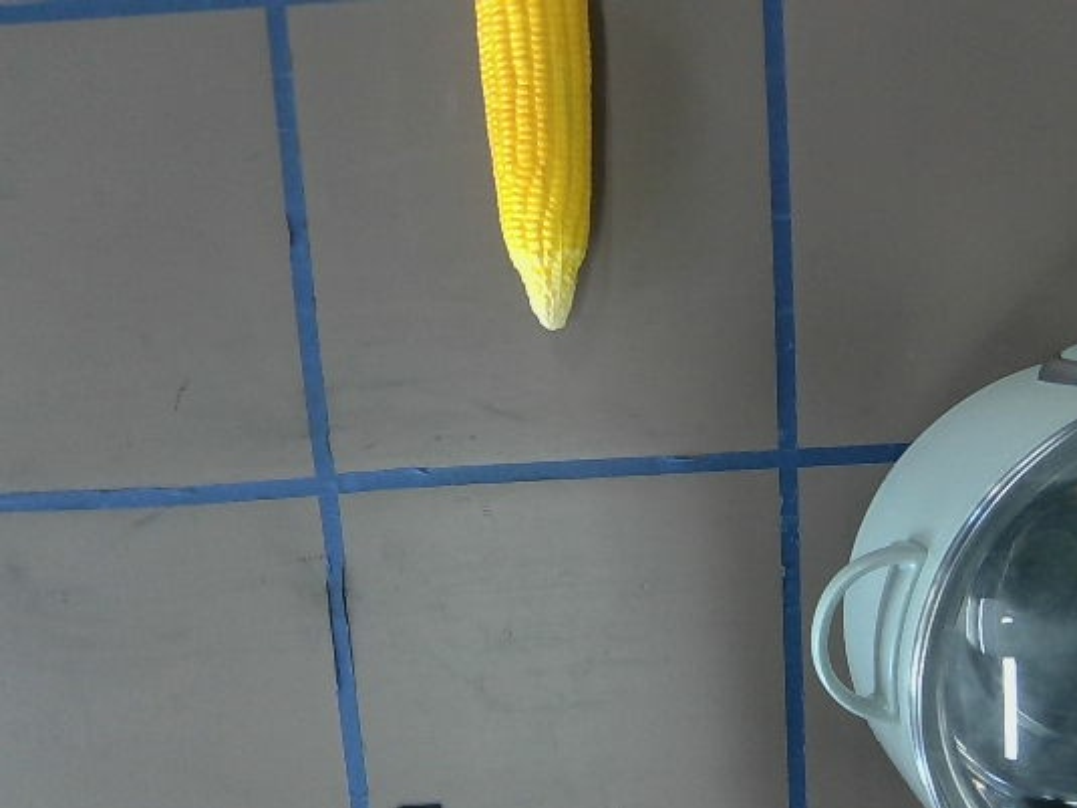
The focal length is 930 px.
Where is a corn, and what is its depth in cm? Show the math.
Location: (538, 140)
Endpoints: (493, 166), (595, 160)
Size in the image = sqrt((595 - 493)**2 + (166 - 160)**2) = 102 px
Physical size ~ 4.8 cm
Distance = focal length * physical size / size in the image = 930 * 4.8 / 102 = 43.8 cm
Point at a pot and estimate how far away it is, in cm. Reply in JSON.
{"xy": [945, 484], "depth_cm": 38.4}
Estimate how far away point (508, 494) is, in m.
0.484
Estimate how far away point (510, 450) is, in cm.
48.0
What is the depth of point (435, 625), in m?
0.494
